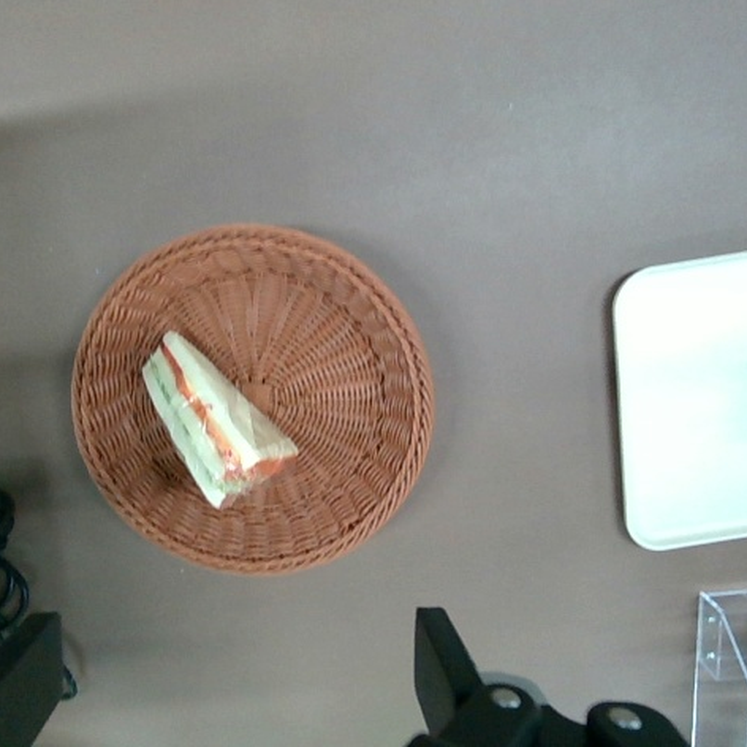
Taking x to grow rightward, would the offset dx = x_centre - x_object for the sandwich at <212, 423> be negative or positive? positive
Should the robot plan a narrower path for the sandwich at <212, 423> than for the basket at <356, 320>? yes
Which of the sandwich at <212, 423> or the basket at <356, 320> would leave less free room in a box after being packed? the basket
